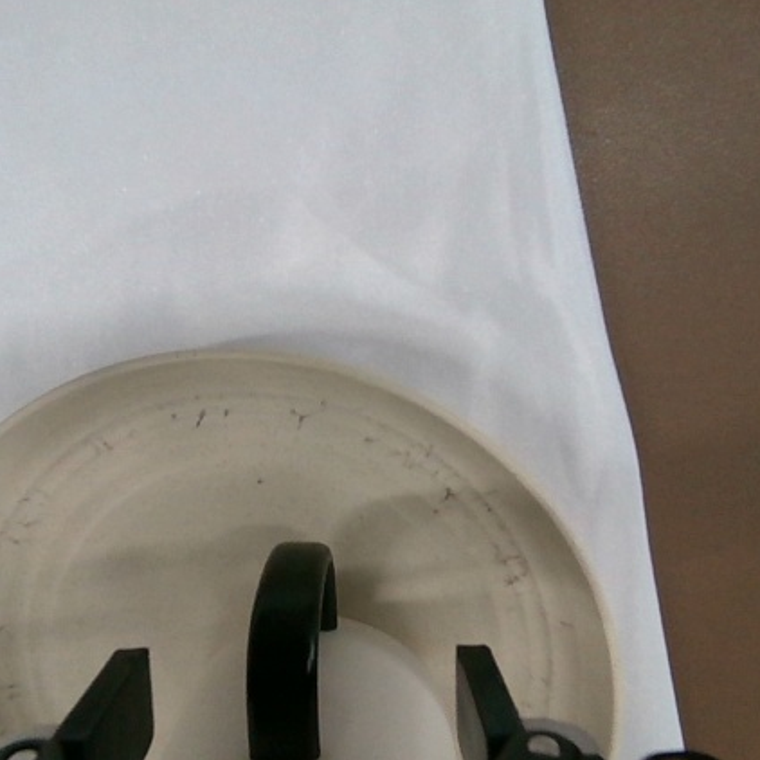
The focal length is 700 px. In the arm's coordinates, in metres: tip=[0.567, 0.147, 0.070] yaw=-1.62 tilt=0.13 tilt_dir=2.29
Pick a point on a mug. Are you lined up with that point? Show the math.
Mug: at (379, 706)
Going straight down, the gripper lands at: (302, 672)
Gap right in the image ≈ 0.017 m
Gap up in the image ≈ -0.019 m
Image right, in the arm's axes = (cos(yaw), sin(yaw)) = (cos(-1.62), sin(-1.62)) = (-0.049, -0.999)
Image up, in the arm's axes = (-sin(yaw), cos(yaw)) = (0.999, -0.049)
Move = gap right * image right + gap up * image up = 0.017 * (-0.049, -0.999) + (-0.019) * (0.999, -0.049) = (-0.020, -0.016) m
Goal = tip + move = (0.567, 0.147) + (-0.020, -0.016) = (0.547, 0.131) m
Length of the move = sqrt((-0.020)^2 + (-0.016)^2) = 0.026 m
Lined up (within 0.02 m)? 0.026 >= 0.02, so no
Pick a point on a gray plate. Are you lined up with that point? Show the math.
Gray plate: at (128, 487)
Going straight down, the gripper lands at: (302, 672)
Gap right in the image ≈ -0.064 m
Gap up in the image ≈ 0.026 m
Image right, in the arm's axes = (cos(yaw), sin(yaw)) = (cos(-1.62), sin(-1.62)) = (-0.049, -0.999)
Image up, in the arm's axes = (-sin(yaw), cos(yaw)) = (0.999, -0.049)
Move = gap right * image right + gap up * image up = -0.064 * (-0.049, -0.999) + 0.026 * (0.999, -0.049) = (0.029, 0.063) m
Goal = tip + move = (0.567, 0.147) + (0.029, 0.063) = (0.596, 0.210) m
Length of the move = sqrt(0.029^2 + 0.063^2) = 0.069 m
Lined up (within 0.02 m)? 0.069 >= 0.02, so no
